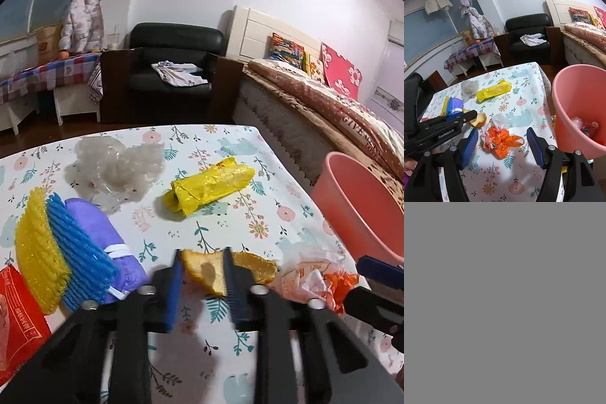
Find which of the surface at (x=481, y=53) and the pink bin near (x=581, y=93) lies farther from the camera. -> surface at (x=481, y=53)
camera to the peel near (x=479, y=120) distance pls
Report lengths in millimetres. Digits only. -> 196
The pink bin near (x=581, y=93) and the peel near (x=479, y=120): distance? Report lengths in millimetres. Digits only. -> 289
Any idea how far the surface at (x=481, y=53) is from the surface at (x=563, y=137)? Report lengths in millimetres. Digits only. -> 1575
